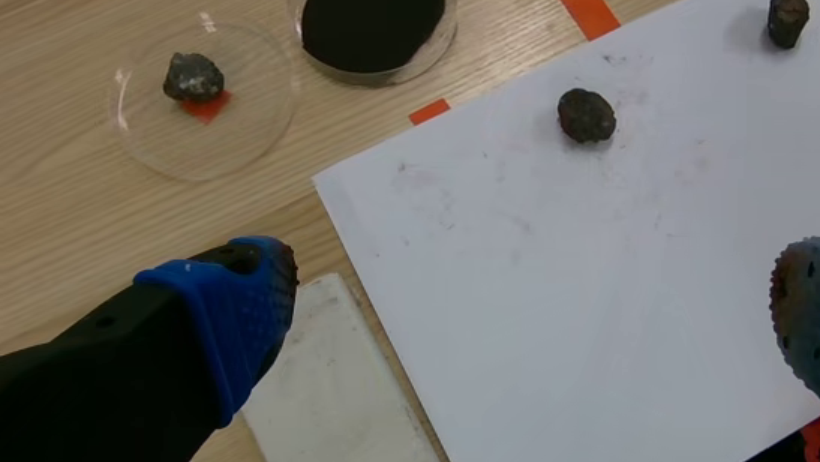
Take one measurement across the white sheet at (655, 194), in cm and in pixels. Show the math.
Actual span ~ 21.0 cm
Edges: (581, 45), (777, 440)
Apparent span = sqrt((777 - 581)**2 + (440 - 45)**2) = 441 px
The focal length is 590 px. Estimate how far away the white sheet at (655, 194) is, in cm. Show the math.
Depth = focal length * actual span / apparent span = 590 * 21.0 / 441 = 28.1 cm
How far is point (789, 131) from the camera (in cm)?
29.0
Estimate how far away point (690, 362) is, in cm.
26.0
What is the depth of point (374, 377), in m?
0.248
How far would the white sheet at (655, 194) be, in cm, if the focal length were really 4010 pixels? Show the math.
Depth = focal length * actual span / apparent span = 4010 * 21.0 / 441 = 191.0 cm
